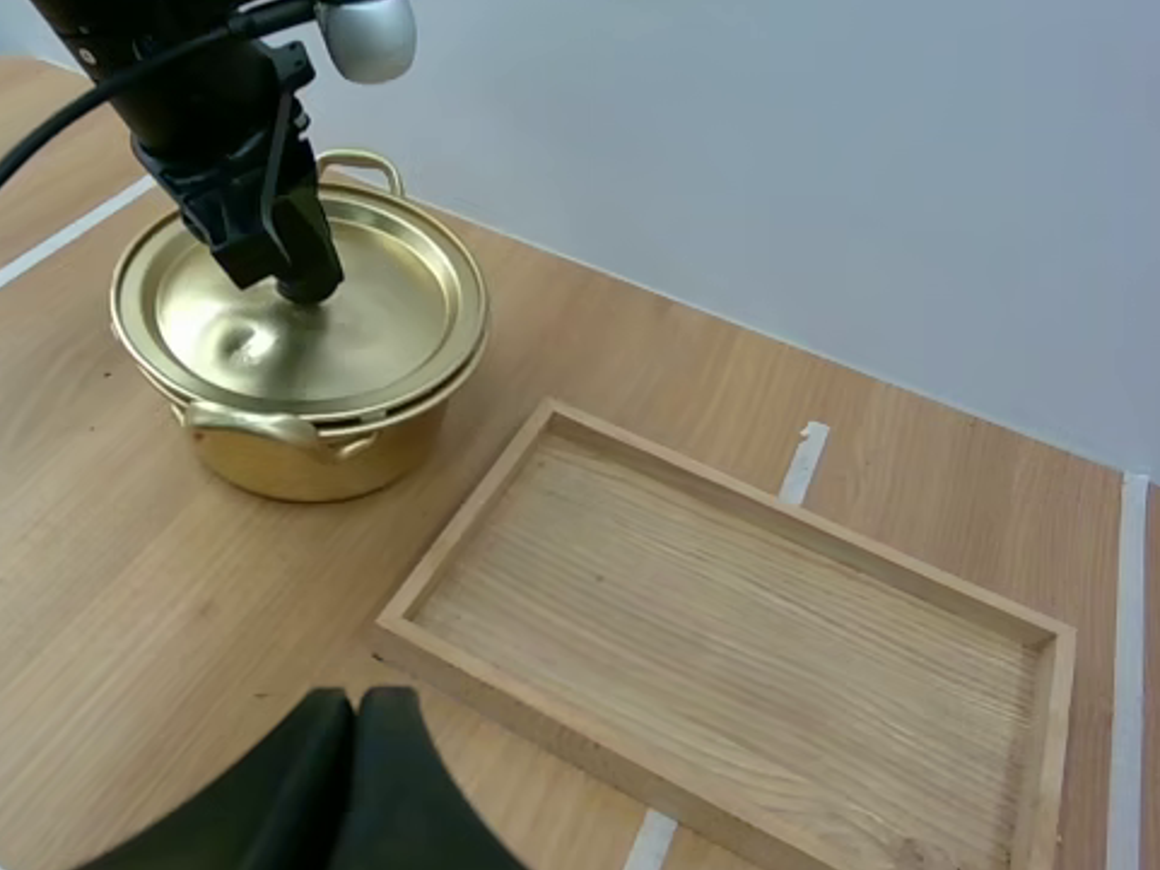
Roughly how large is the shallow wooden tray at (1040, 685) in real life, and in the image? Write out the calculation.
True size ≈ 25.9 cm
Edge pixels: (465, 505), (1057, 823)
Size in the image = √((1057 − 465)² + (823 − 505)²) = 672 px
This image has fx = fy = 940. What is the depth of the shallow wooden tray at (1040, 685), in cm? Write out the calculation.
Depth = focal length × true size ÷ size in the image = 940 × 25.9 ÷ 672 = 36.2 cm
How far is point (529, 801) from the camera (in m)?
0.354
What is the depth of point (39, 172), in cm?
60.7
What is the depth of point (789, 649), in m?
0.400
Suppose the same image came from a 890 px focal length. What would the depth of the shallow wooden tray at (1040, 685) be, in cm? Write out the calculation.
Depth = focal length × true size ÷ size in the image = 890 × 25.9 ÷ 672 = 34.3 cm
